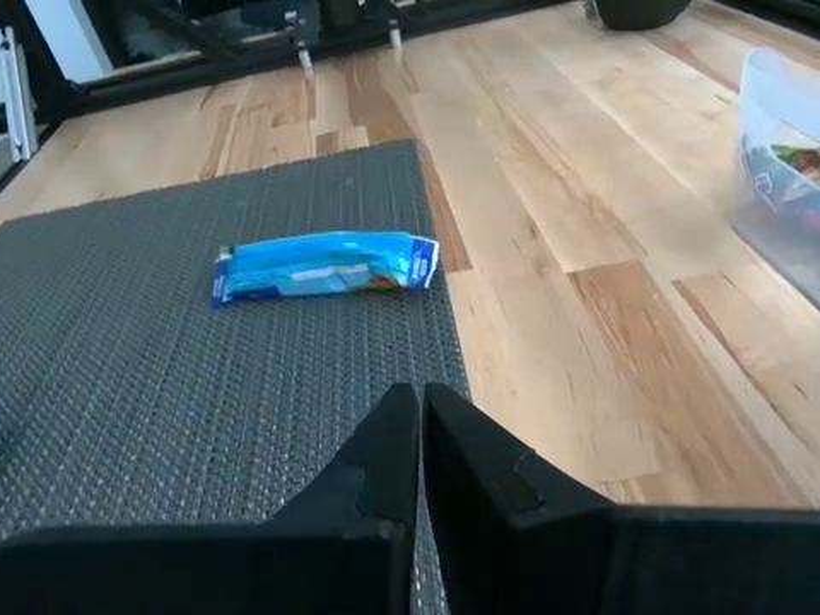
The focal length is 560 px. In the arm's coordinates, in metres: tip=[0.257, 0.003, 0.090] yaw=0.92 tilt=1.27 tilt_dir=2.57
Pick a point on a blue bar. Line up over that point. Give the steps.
Blue bar: pixel (327, 267)
Spot straight below the gripper: below the image
Error right in the image ~ -0.050 m
Error up in the image ~ 0.177 m
Image right, in the arm's axes = (cos(yaw), sin(yaw)) = (cos(0.92), sin(0.92)) = (0.606, 0.796)
Image up, in the arm's axes = (-sin(yaw), cos(yaw)) = (-0.796, 0.606)
Move = error right * image right + error up * image up = -0.050 * (0.606, 0.796) + 0.177 * (-0.796, 0.606) = (-0.171, 0.067) m
Target = tip + move = (0.257, 0.003) + (-0.171, 0.067) = (0.086, 0.070) m
Distance to move = sqrt((-0.171)**2 + 0.067**2) = 0.184 m
Already lined up (within 0.02 m)? 0.184 >= 0.02, so no
